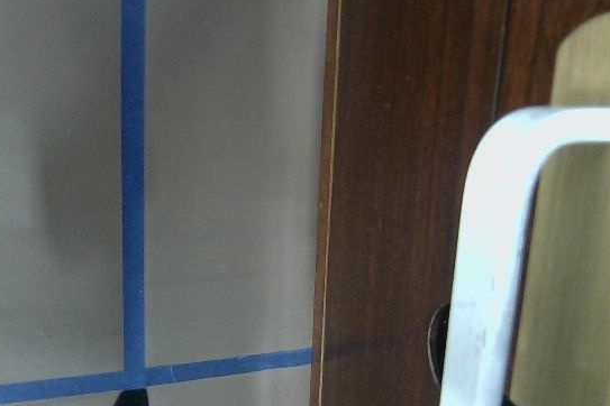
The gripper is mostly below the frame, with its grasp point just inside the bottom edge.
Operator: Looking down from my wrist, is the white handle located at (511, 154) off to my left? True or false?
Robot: False.
